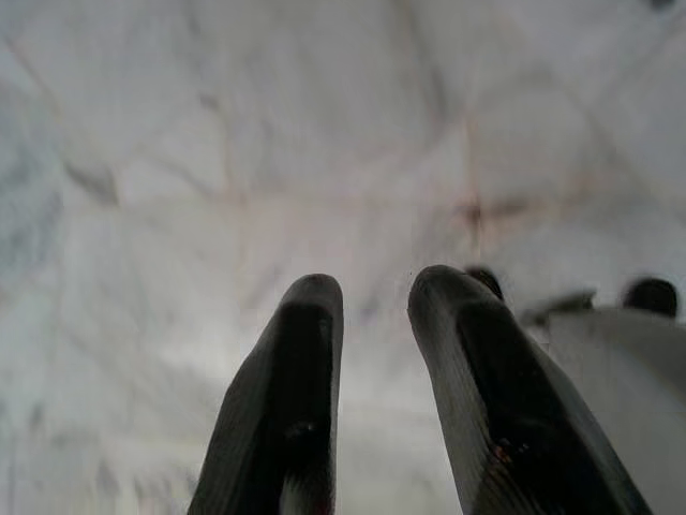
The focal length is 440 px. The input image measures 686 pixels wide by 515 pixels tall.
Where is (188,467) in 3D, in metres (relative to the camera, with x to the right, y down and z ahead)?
(-0.275, 0.359, 0.748)

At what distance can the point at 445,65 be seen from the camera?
2.218ft

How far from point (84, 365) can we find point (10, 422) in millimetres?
193

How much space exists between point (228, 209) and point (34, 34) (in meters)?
0.56

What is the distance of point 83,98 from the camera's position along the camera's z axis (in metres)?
0.83

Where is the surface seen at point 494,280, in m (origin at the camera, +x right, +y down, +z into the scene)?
(0.222, 0.033, 0.656)

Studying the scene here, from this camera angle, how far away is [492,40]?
0.67 meters

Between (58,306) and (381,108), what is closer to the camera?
(381,108)

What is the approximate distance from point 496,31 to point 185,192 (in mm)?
568

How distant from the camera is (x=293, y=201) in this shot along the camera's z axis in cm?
70.1

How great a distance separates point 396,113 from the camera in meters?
0.68

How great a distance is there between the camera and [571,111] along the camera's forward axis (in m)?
0.65

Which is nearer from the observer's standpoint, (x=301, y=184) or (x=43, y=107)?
(x=301, y=184)

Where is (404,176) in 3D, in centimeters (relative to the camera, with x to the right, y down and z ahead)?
(8.9, -12.8, 67.6)

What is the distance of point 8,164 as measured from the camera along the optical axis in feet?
2.74

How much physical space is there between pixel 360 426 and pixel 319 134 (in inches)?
18.25

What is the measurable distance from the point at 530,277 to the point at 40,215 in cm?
88.0

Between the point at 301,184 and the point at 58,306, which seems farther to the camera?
the point at 58,306

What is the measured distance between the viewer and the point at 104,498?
0.79m

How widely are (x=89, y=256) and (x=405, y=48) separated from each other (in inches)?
26.18

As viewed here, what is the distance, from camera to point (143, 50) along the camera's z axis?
2.678 feet
